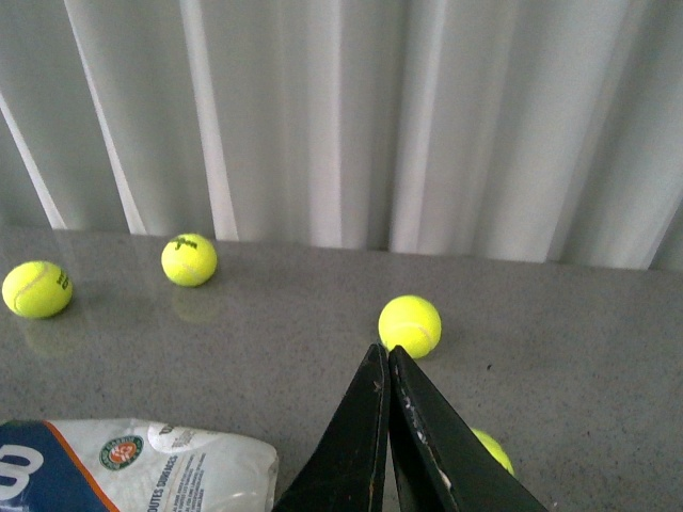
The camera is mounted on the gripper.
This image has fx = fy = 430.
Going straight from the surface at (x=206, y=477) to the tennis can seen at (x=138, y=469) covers 1.8 in.
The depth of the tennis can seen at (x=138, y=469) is 11.0 in.
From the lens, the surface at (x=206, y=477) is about 10.9 in away.
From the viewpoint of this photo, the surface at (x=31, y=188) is 26.3 in away.
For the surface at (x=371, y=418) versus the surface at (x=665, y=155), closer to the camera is the surface at (x=371, y=418).
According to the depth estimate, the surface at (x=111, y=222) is 27.8 in from the camera.
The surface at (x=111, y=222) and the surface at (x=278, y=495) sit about 22.0 in from each other.
